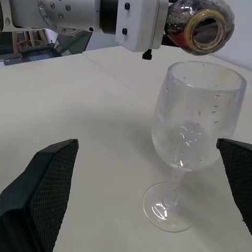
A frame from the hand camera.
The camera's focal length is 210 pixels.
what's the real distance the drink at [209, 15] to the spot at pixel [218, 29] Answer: 0.5 inches.
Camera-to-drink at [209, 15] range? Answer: 6.0 inches.
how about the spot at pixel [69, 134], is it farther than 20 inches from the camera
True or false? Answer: False.
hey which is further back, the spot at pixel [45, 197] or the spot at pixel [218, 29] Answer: The spot at pixel [218, 29].
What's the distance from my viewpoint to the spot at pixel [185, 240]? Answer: 8.7 inches.
